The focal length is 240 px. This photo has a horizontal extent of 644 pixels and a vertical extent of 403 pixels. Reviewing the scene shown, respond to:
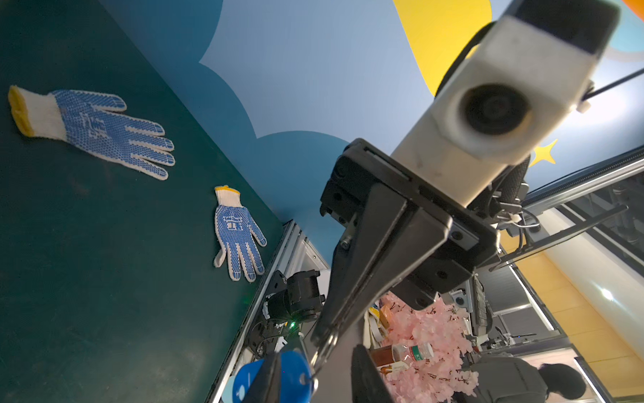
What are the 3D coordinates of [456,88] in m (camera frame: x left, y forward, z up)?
(-0.046, 0.088, 0.035)

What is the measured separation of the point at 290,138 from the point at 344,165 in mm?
542

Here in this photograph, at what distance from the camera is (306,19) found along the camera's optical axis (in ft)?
1.807

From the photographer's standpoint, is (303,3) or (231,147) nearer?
(303,3)

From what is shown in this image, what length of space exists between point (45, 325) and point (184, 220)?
0.765 ft

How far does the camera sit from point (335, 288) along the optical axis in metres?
0.115

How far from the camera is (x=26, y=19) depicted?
0.398 metres

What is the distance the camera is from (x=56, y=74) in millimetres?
394

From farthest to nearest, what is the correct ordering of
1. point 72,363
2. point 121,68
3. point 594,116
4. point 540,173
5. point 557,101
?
point 540,173 → point 594,116 → point 121,68 → point 72,363 → point 557,101

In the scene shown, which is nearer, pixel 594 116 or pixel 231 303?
pixel 231 303

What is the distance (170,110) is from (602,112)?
36.88 inches

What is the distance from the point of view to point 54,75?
392mm

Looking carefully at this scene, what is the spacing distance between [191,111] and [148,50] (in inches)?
5.78

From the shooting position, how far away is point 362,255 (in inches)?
4.67

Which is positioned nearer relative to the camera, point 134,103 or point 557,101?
point 557,101

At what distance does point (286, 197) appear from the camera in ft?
2.458

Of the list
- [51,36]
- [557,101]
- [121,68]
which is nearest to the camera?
[557,101]

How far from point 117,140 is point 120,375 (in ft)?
1.136

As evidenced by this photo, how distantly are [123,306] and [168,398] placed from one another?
0.441 ft

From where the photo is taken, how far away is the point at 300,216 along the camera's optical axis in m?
0.773

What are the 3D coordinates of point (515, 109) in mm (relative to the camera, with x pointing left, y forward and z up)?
(-61, 81, 26)

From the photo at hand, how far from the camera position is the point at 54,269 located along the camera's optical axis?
0.915 ft

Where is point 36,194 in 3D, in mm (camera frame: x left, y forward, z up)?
(368, 301, 10)
